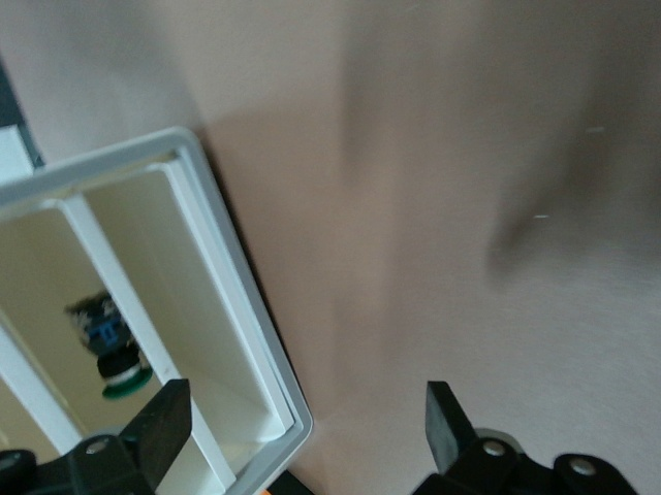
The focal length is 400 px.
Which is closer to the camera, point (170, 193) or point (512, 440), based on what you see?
point (512, 440)

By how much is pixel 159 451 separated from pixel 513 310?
0.150 meters

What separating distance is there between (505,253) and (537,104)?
61mm

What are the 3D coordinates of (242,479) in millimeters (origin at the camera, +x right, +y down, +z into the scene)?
(-78, 193, 337)

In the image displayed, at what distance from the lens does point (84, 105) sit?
1.343 feet

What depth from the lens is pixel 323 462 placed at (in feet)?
1.293

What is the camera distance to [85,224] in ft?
0.775

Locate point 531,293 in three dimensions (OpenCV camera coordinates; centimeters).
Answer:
(8.4, 1.8, 16.9)

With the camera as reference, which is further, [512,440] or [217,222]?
[217,222]

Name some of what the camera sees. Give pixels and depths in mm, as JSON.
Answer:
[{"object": "button", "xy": [117, 356], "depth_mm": 299}]

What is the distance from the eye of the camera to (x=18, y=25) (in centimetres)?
43.6

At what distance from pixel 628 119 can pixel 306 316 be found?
225mm

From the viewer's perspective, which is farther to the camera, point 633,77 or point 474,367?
point 474,367

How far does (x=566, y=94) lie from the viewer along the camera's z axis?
130mm

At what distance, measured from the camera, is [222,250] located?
0.986ft

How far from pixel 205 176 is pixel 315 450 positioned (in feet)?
0.929

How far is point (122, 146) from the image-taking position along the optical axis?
0.811ft

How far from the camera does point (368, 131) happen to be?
190 mm
